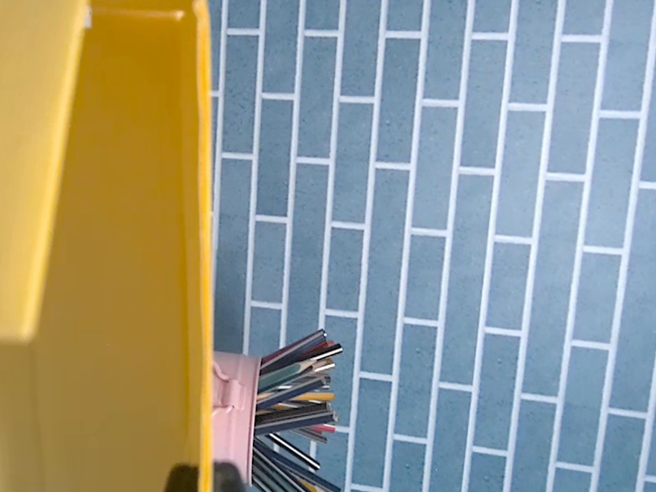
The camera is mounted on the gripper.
Q1. I'd like the distance from the camera to pixel 311,195.
a) 39.5 cm
b) 94.8 cm
c) 61.2 cm
d) 147.1 cm
A1. c) 61.2 cm

Q2. I'd like the distance from the camera to pixel 332,78.
a) 58.6 cm
b) 27.6 cm
A2. a) 58.6 cm

Q3. I'd like the distance from the camera to pixel 267,12.
a) 56.8 cm
b) 97.9 cm
c) 33.0 cm
A3. a) 56.8 cm

Q4. I'd like the distance from the camera to pixel 642,269.
a) 412.9 cm
b) 63.7 cm
c) 221.5 cm
d) 118.8 cm
A4. b) 63.7 cm

Q5. I'd like the distance from the camera to pixel 390,436.
a) 44.5 cm
b) 67.4 cm
c) 29.3 cm
d) 102.2 cm
A5. b) 67.4 cm

Q6. I'd like the distance from the camera to pixel 471,287.
a) 63.9 cm
b) 130.7 cm
A6. a) 63.9 cm

Q7. Distance of pixel 371,2 from the lens?
a) 37.8 cm
b) 57.1 cm
A7. b) 57.1 cm

Q8. In three-dimensional space, how far apart are pixel 311,195 and pixel 390,436?
a) 26.6 cm
b) 124.1 cm
c) 57.4 cm
A8. a) 26.6 cm

